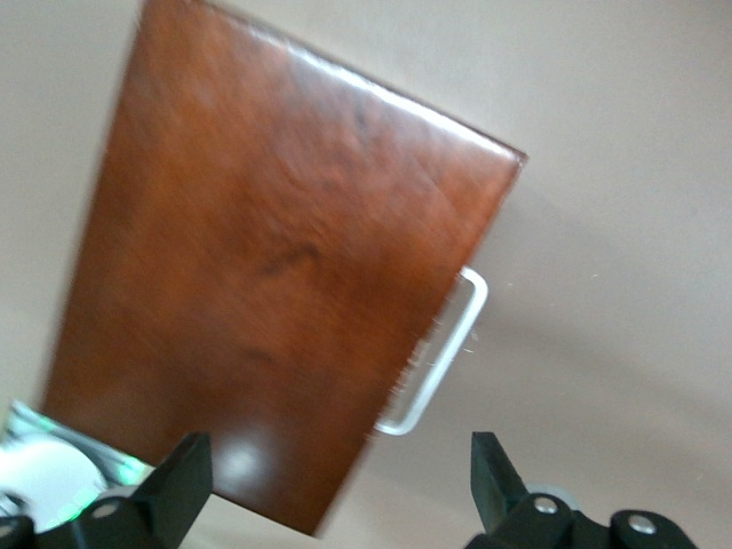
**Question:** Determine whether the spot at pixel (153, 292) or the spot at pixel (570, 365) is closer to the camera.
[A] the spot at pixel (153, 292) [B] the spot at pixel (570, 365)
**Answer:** [A] the spot at pixel (153, 292)

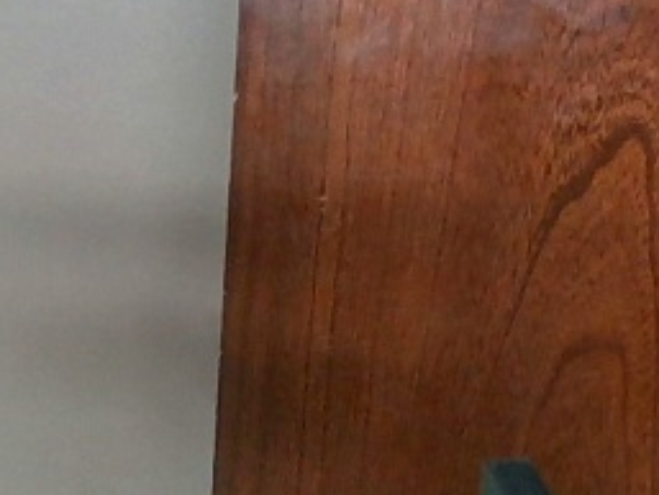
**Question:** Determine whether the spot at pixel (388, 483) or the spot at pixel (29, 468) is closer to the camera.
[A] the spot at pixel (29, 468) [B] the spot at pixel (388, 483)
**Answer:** [B] the spot at pixel (388, 483)

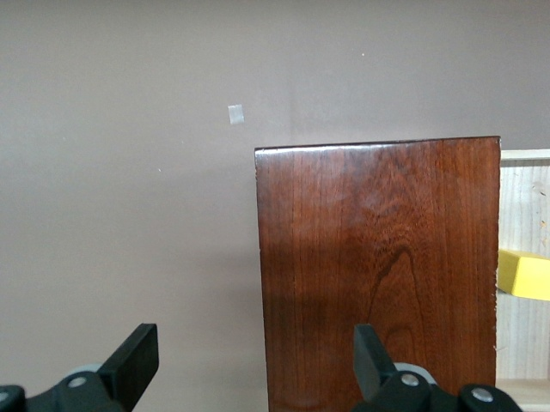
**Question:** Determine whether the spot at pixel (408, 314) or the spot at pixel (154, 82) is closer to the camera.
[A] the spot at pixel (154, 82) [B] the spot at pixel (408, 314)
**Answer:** [B] the spot at pixel (408, 314)

